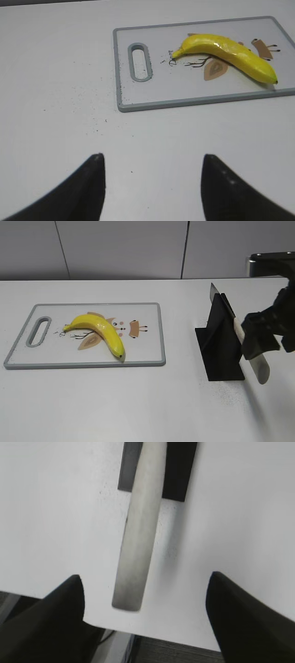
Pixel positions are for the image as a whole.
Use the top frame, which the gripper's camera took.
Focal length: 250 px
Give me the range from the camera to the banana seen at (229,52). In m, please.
I'd say 0.448 m.
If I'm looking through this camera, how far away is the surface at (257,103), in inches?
16.5 in, roughly.
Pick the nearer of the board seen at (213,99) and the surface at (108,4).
the board seen at (213,99)
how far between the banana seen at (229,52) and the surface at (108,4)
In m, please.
Around 0.344 m, point to point.
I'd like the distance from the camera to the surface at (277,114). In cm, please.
I'd say 40.4 cm.
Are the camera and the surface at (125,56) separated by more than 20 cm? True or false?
true
